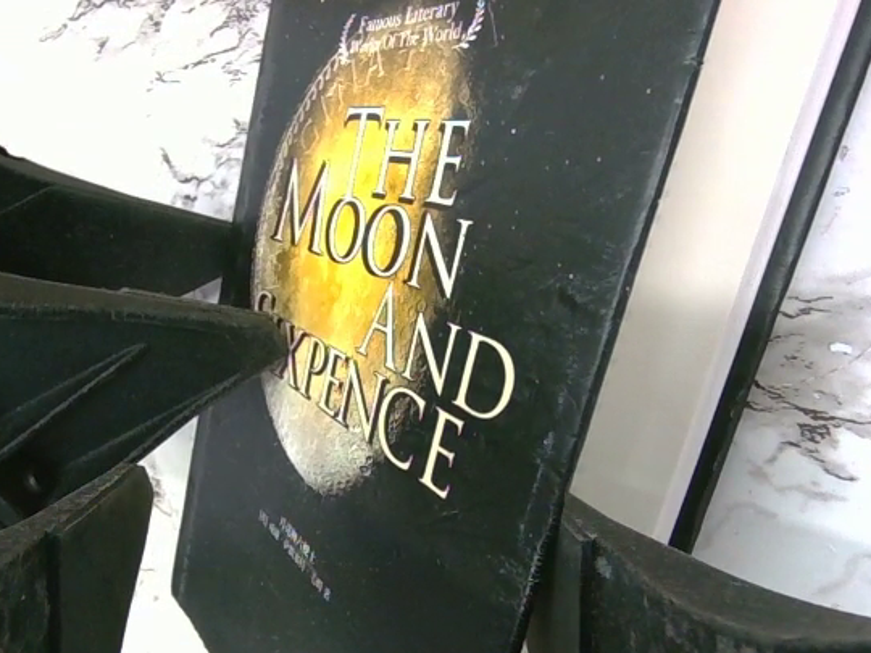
Fingertips: closer than 10 centimeters to the black book?
Answer:
Yes
